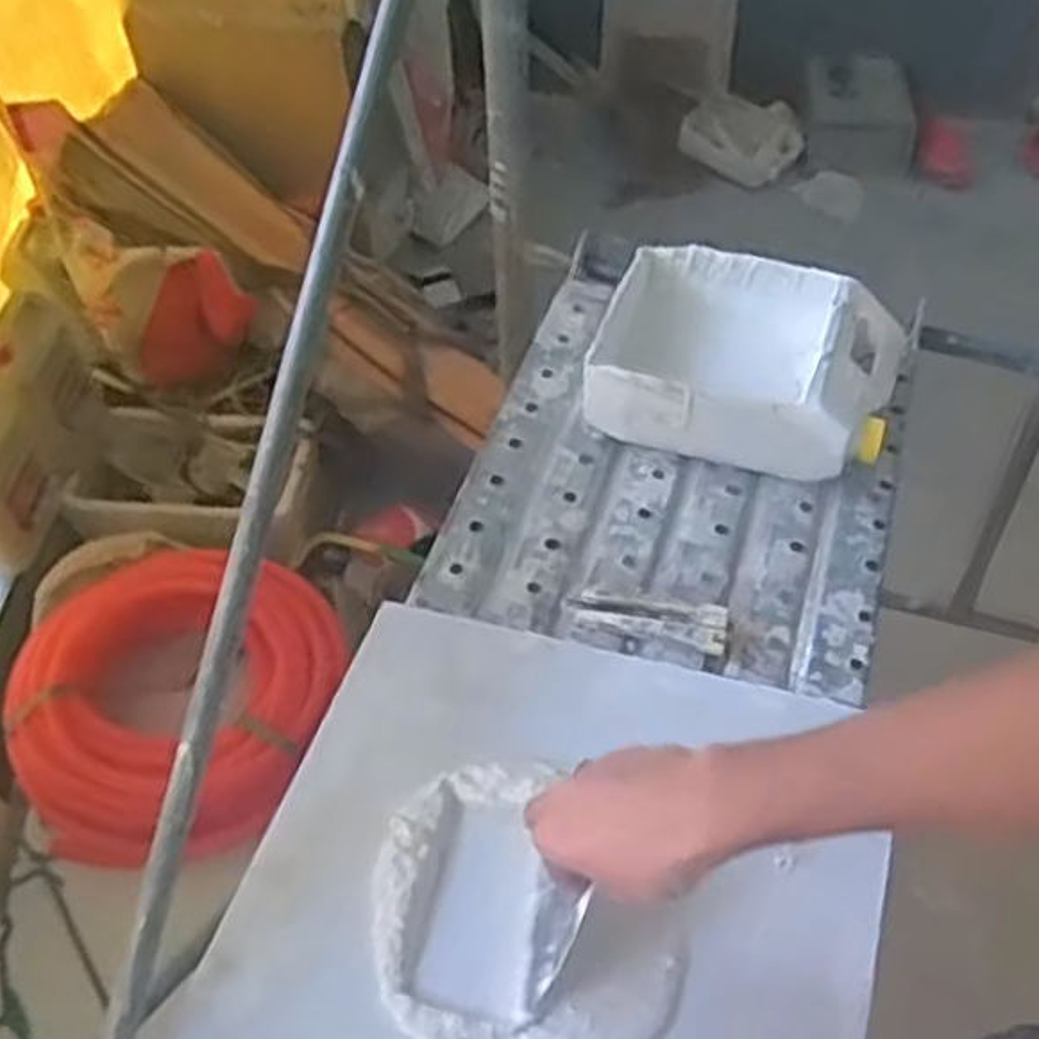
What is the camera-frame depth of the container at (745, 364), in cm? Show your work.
Edge pixels: (597, 326), (893, 393)
True size across the view ≈ 28.6 cm
Size in pixels = √((893 − 597)² + (393 − 326)²) = 303 px
Focal length ≈ 1150 px
Depth = focal length × true size / size in pixels = 1150 × 28.6 / 303 = 108.5 cm
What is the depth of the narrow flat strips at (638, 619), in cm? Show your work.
Edge pixels: (567, 598), (728, 636)
True size across the view ≈ 13.5 cm
Size in pixels = √((728 − 567)² + (636 − 598)²) = 165 px
Depth = focal length × true size / size in pixels = 1150 × 13.5 / 165 = 94.1 cm
